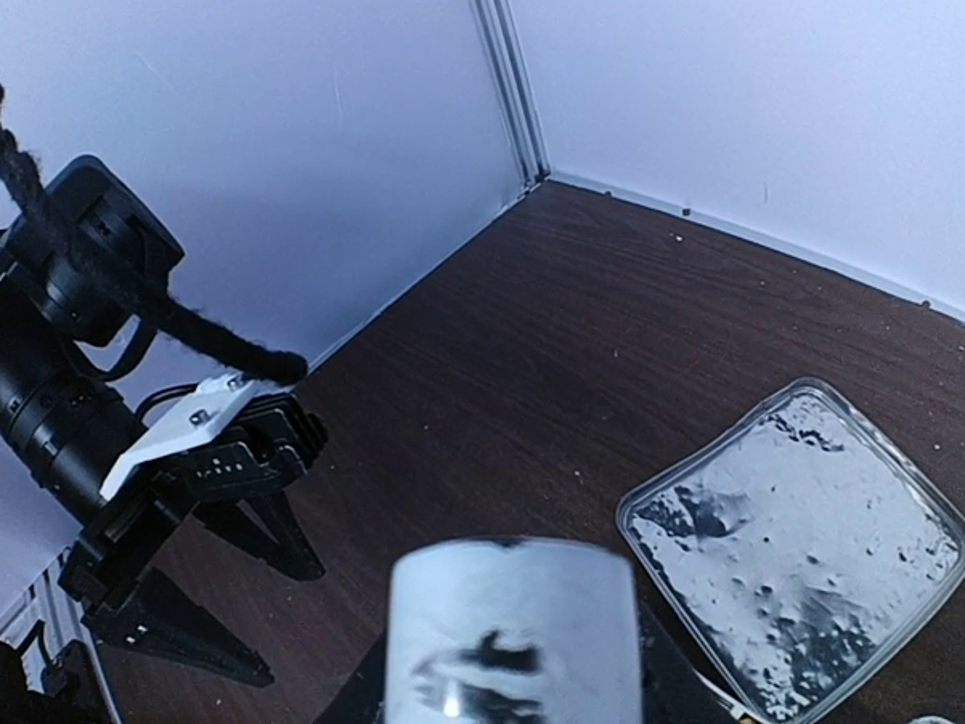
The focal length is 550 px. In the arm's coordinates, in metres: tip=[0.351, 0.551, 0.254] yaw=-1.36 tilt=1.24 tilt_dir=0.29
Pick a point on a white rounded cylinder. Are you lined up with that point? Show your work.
White rounded cylinder: at (513, 631)
Spot straight below the gripper: (523, 626)
Gap right in the picture ≈ 0.004 m
Gap up in the picture ≈ -0.009 m
Picture right, in the arm's axes = (cos(yaw), sin(yaw)) = (cos(-1.36), sin(-1.36)) = (0.209, -0.978)
Picture up, in the arm's axes = (-sin(yaw), cos(yaw)) = (0.978, 0.209)
Move = gap right × picture right + gap up × picture up = 0.004 × (0.209, -0.978) + (-0.009) × (0.978, 0.209) = (-0.008, -0.006) m
New position = tip + move = (0.351, 0.551) + (-0.008, -0.006) = (0.343, 0.545) m
Distance to move = √((-0.008)² + (-0.006)²) = 0.010 m
Lined up (within 0.02 m)? 0.010 < 0.02, so yes
